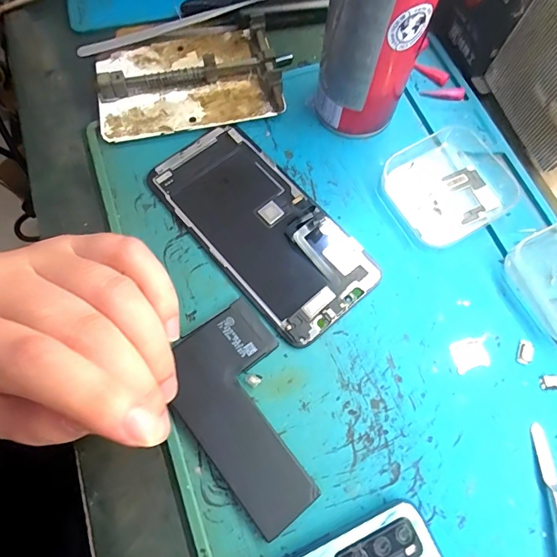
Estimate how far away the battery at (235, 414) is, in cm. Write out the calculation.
Edges: (195, 330), (314, 500)
Real size: about 10.2 cm
Size in pixels = sqrt((314 - 195)^2 + (500 - 330)^2) = 208 px
Focal length: about 410 px
Distance from the camera = focal length * real size / size in pixels = 410 * 10.2 / 208 = 20.1 cm
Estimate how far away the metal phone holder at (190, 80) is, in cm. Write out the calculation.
Edges: (97, 102), (280, 70)
Real size: about 12.0 cm
Size in pixels = sqrt((280 - 97)^2 + (102 - 70)^2) = 186 px
Distance from the camera = focal length * real size / size in pixels = 410 * 12.0 / 186 = 26.5 cm
